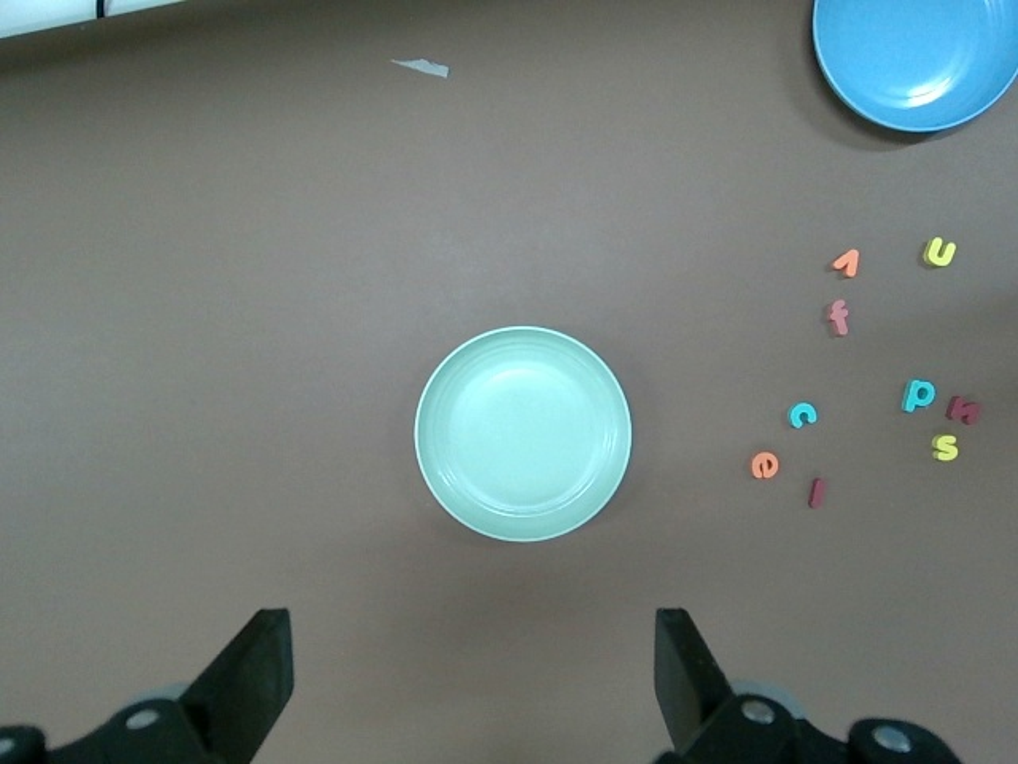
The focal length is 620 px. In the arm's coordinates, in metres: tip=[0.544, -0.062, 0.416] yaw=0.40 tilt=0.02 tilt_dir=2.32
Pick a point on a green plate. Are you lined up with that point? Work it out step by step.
Green plate: pixel (525, 428)
Going straight down, the gripper lands at: (506, 423)
Offset right in the image ≈ 0.017 m
Offset up in the image ≈ -0.005 m
Image right, in the arm's axes = (cos(yaw), sin(yaw)) = (cos(0.40), sin(0.40)) = (0.921, 0.389)
Image up, in the arm's axes = (-sin(yaw), cos(yaw)) = (-0.389, 0.921)
Move = offset right · image right + offset up · image up = 0.017 · (0.921, 0.389) + (-0.005) · (-0.389, 0.921) = (0.018, 0.002) m
New position = tip + move = (0.544, -0.062) + (0.018, 0.002) = (0.562, -0.060) m
Length of the move = √(0.018² + 0.002²) = 0.018 m
Lined up (within 0.02 m)? 0.018 < 0.02, so yes
